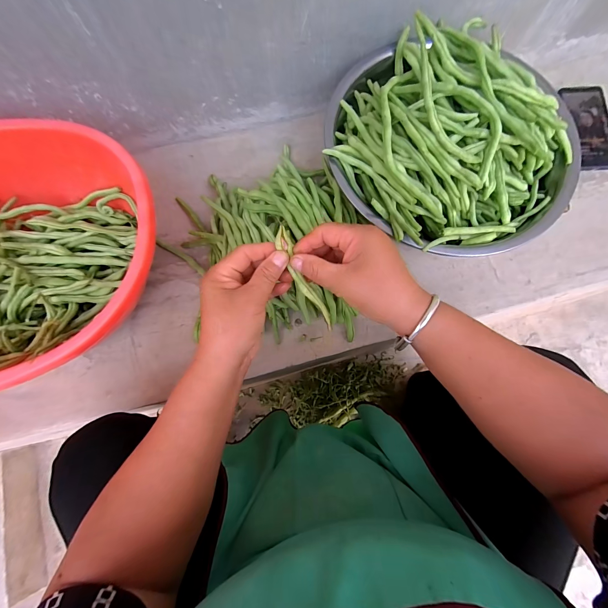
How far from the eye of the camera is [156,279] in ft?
1.580

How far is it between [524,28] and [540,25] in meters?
0.031

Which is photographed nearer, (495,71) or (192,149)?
(495,71)

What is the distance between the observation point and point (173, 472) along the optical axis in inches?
9.13

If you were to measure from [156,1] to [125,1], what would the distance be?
3.2cm

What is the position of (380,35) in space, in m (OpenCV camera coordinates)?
(0.113, -0.398, 0.433)

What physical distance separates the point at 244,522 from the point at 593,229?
699 mm

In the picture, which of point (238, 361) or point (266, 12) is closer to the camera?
point (238, 361)

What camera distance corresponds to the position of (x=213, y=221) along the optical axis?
0.448m

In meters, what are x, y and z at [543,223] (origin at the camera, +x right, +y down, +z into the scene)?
(0.321, -0.108, 0.392)

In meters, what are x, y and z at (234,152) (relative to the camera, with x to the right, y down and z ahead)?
(-0.126, -0.273, 0.528)

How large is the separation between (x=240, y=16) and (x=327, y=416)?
2.328ft

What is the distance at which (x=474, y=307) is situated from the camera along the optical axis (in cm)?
47.4

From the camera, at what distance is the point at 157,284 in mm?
481

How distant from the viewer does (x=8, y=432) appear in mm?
431

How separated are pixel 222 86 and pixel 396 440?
0.579 meters

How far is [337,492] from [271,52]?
0.586 m

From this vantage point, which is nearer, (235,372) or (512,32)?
(235,372)

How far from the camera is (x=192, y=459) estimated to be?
23.6cm

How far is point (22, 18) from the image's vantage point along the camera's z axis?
323mm

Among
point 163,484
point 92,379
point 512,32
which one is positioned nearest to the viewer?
point 163,484

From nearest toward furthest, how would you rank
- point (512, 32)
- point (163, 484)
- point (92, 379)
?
point (163, 484)
point (92, 379)
point (512, 32)

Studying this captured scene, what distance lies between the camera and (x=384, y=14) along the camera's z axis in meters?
0.413
